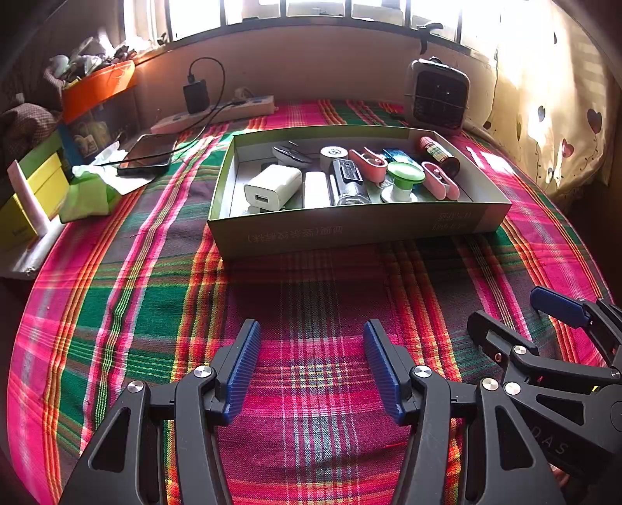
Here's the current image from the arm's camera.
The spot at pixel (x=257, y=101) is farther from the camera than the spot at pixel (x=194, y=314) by 9.5 in.
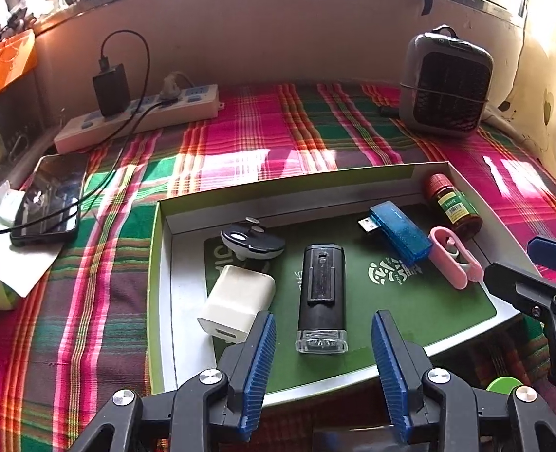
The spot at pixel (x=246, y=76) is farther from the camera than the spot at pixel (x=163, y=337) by 12.3 in.
